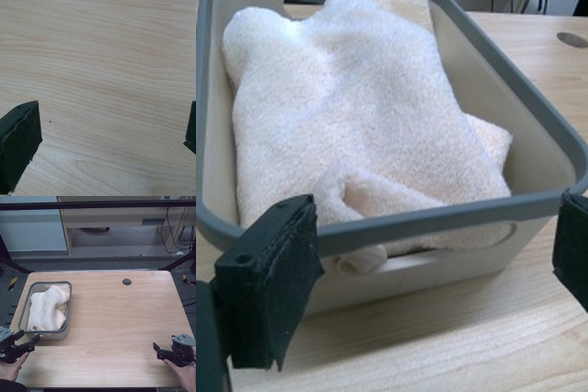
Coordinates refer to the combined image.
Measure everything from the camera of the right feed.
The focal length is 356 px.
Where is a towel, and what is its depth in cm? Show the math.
Position in the image: (365, 123)
Edge pixels: (233, 121), (454, 100)
Size in pixels = √((454 - 233)² + (121 - 100)²) = 222 px
True size ≈ 13.0 cm
Distance = focal length × true size / size in pixels = 356 × 13.0 / 222 = 20.8 cm
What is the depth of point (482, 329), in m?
0.209
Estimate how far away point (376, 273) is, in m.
0.170
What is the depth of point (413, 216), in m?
0.140
